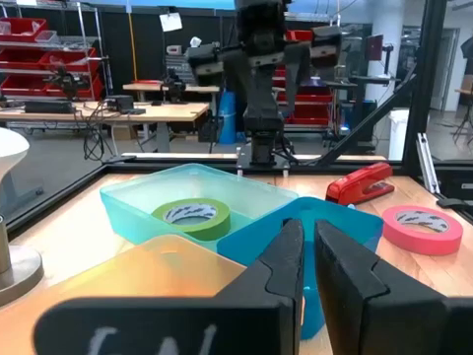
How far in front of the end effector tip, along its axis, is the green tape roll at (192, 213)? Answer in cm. 37.0 centimetres.
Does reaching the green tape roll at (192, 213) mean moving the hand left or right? Left.
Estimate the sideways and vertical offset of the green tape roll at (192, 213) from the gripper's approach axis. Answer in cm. Left 15.5 centimetres, then down 17.0 centimetres.
